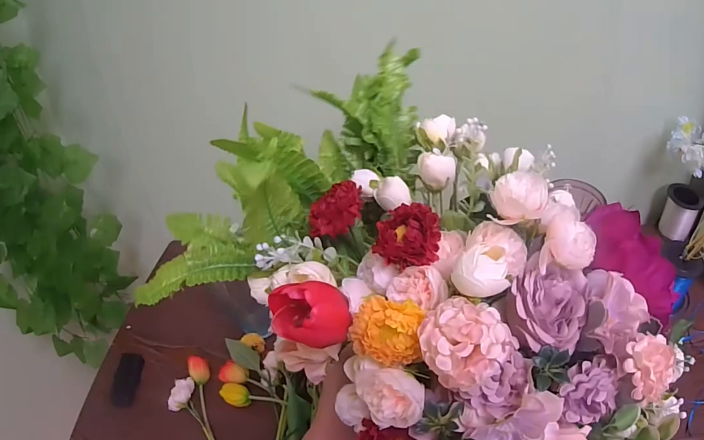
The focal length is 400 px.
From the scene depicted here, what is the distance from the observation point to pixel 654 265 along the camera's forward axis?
0.20 meters

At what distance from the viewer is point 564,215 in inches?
8.03

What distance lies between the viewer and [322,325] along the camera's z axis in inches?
7.40

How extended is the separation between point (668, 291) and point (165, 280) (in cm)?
34.2

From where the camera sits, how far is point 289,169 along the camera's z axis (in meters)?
0.26

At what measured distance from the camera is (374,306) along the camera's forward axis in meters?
0.20

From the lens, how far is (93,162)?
614 millimetres

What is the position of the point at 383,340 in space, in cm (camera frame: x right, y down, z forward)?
(1.5, 6.2, 19.7)

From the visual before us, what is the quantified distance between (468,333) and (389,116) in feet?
0.68

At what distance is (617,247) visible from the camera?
0.21 meters

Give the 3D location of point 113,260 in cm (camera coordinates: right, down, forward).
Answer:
(-56.9, 10.4, 82.5)

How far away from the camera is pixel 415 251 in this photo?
21.0 centimetres

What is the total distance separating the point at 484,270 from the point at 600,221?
132 millimetres

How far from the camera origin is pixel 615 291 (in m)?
0.18

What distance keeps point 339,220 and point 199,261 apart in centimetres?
11.7

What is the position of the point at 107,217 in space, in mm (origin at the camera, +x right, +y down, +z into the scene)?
(-511, 5, 721)
